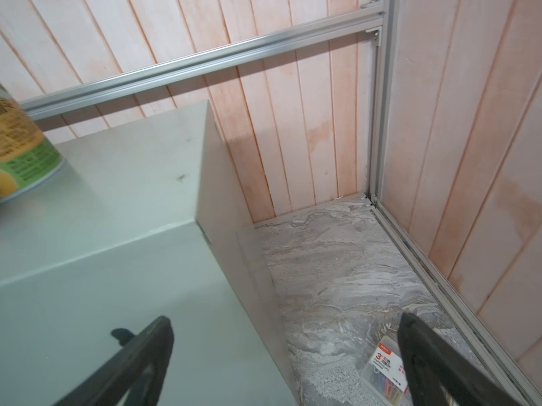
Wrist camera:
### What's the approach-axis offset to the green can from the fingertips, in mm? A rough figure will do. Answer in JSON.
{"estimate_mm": 105}

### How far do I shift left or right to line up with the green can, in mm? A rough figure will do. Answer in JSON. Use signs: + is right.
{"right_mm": -197}

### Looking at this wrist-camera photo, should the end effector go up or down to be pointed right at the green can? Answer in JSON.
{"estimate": "up"}

